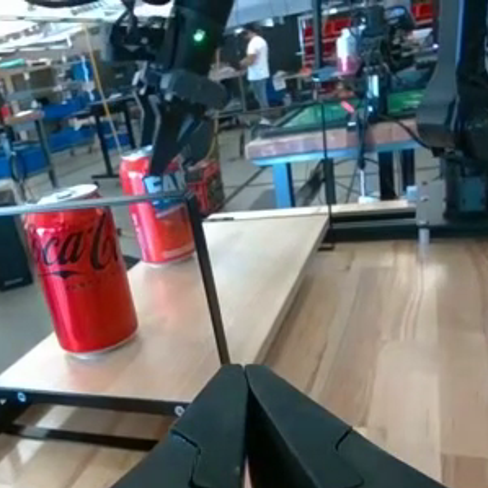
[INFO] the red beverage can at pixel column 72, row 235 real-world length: 11.1 cm
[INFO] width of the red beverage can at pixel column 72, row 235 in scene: 6.3 cm
